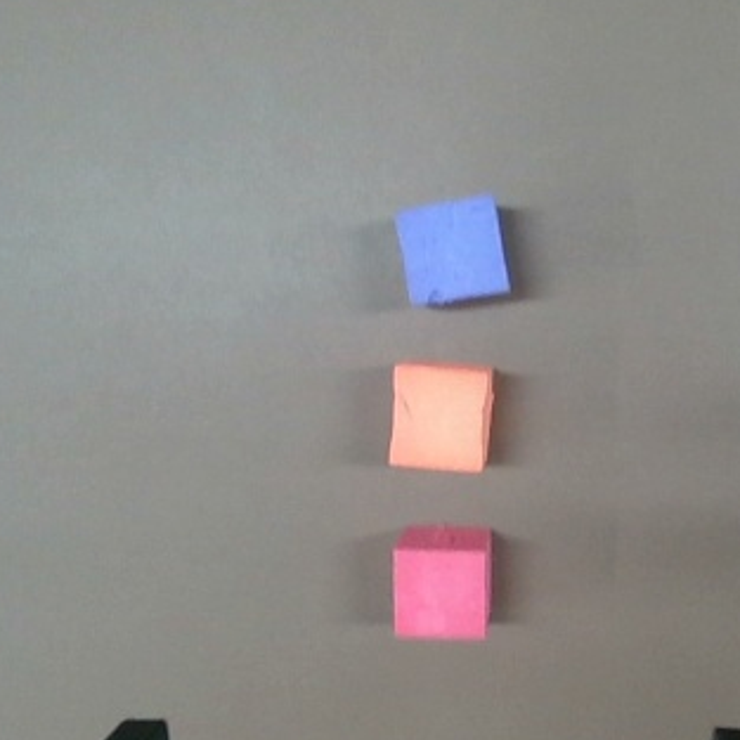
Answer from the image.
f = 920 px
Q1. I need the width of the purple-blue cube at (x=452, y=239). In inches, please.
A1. 2.3 inches.

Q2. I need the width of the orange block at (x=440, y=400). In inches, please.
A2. 2.4 inches.

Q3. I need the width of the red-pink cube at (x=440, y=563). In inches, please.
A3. 2.5 inches.

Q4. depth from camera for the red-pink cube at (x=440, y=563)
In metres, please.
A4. 0.590 metres.

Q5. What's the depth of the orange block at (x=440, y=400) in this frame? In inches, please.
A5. 22.8 inches.

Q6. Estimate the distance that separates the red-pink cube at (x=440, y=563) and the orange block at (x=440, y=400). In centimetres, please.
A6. 10.5 centimetres.

